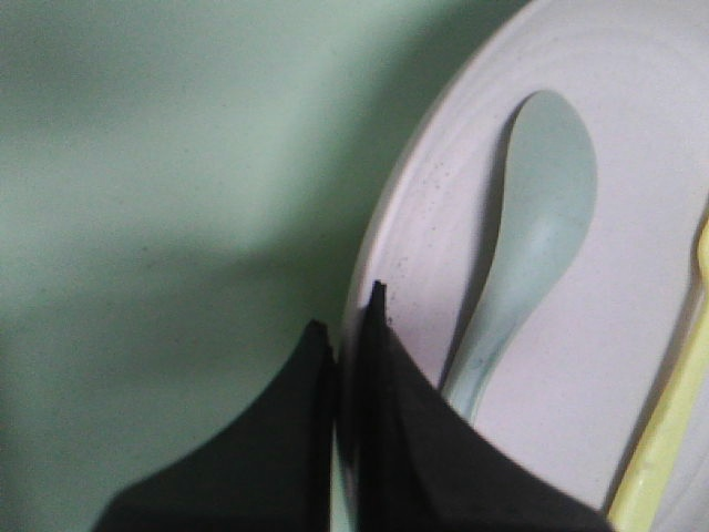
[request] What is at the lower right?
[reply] A yellow utensil
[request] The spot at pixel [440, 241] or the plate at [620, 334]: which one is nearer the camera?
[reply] That's the spot at pixel [440, 241].
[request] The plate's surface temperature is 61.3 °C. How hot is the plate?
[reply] 61.3 °C
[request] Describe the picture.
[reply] Dark gripper fingers are at the rim of a pale plate holding a grey-green spoon and a yellow utensil, on a green surface.
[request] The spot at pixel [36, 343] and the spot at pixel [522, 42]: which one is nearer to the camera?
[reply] It's the spot at pixel [36, 343].
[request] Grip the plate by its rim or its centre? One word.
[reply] Rim
